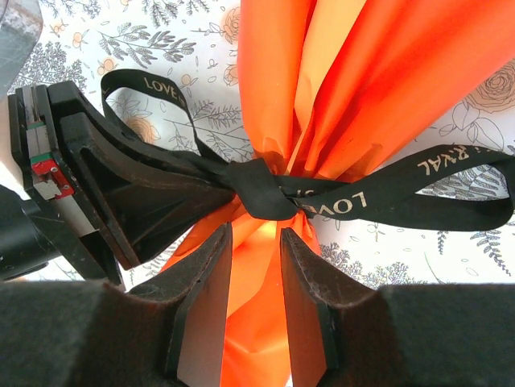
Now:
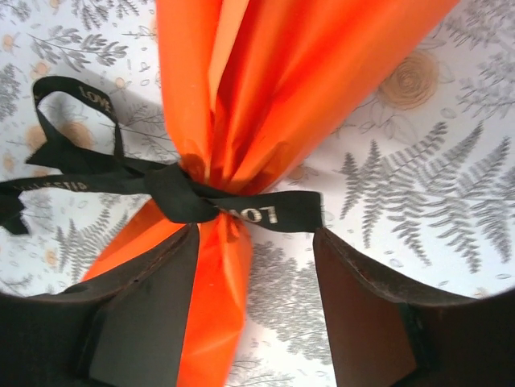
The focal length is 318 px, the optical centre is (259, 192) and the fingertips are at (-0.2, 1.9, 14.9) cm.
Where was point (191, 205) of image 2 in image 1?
[274, 201]
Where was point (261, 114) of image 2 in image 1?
[350, 114]
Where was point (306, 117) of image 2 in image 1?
[402, 119]
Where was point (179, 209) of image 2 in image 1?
[261, 205]
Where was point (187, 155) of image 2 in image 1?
[266, 153]
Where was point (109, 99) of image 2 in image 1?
[182, 94]
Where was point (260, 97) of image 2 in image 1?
[352, 97]
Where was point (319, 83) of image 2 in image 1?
[419, 84]
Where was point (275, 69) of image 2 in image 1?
[369, 69]
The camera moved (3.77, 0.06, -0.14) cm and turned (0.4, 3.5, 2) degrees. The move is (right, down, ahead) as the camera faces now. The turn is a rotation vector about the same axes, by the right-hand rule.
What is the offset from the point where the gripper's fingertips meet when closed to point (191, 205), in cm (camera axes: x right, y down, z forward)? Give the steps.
Same point in image 1: (274, 201)
Lens distortion: small
Without the rotation = (274, 201) rotated by (-0.4, -3.5, -2) degrees = (255, 203)
Disparity in x = 255 - 191 = 64 px
Pixels from centre = 255 - 259 = -4 px
Depth = (focal length * move right - pixels from centre * move ahead) / disparity = (318 * 3.77 - (-4) * (-0.14)) / 64 = (1198.86 - 0.56) / 64 = 1198.3 / 64 = 18.7 cm
Right of the camera = (x - centre x) * depth / focal length = (191 - 259) * 18.7 / 318 = -4.0 cm
Down from the camera = (y - centre y) * depth / focal length = (205 - 192) * 18.7 / 318 = 0.8 cm
From the fingertips = (right, down, depth) - fingertips = (-4.0, 0.8, 18.7) - (-0.2, 1.9, 14.9) = (-3.8, -1.1, 3.8) cm
Between the fingers? no
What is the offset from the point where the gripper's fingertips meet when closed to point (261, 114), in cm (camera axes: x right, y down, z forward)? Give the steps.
Same point in image 1: (350, 114)
Lens distortion: small
Without the rotation = (350, 114) rotated by (-0.4, -3.5, -2) degrees = (327, 115)
Disparity in x = 327 - 261 = 66 px
Pixels from centre = 327 - 259 = 68 px
Depth = (focal length * move right - pixels from centre * move ahead) / disparity = (318 * 3.77 - 68 * (-0.14)) / 66 = (1198.86 - (-9.52)) / 66 = 1208.38 / 66 = 18.3 cm
Right of the camera = (x - centre x) * depth / focal length = (261 - 259) * 18.3 / 318 = 0.1 cm
Down from the camera = (y - centre y) * depth / focal length = (114 - 192) * 18.3 / 318 = -4.5 cm
From the fingertips = (right, down, depth) - fingertips = (0.1, -4.5, 18.3) - (-0.2, 1.9, 14.9) = (0.3, -6.4, 3.4) cm
Between the fingers? no
